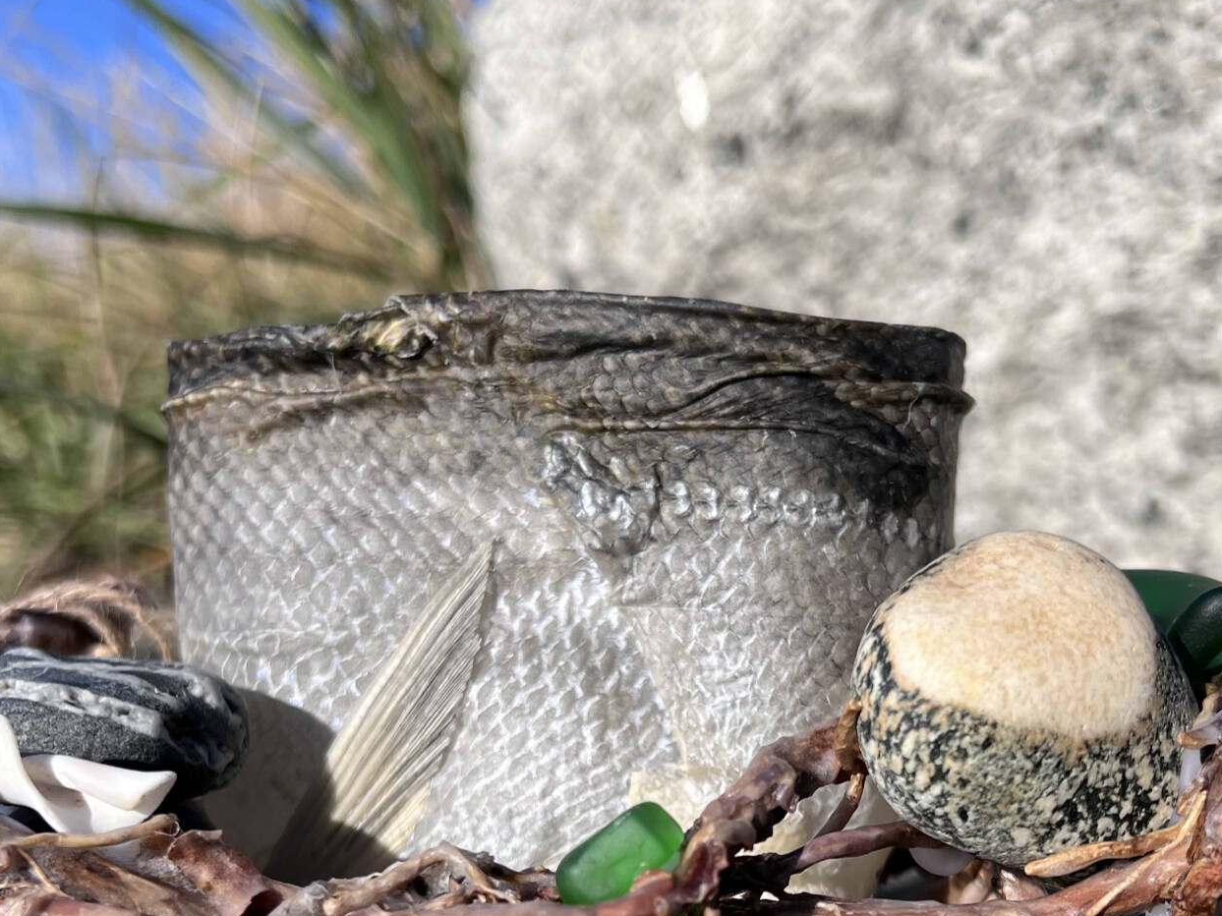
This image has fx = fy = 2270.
The camera sees the point at x=1018, y=759 at a depth of 273mm.
The fish skin container at x=592, y=519 has a depth from the camera of 310mm.
The direct distance between the tan and black stone at x=1021, y=702 and the white shell piece at x=41, y=777 works out to 126mm.
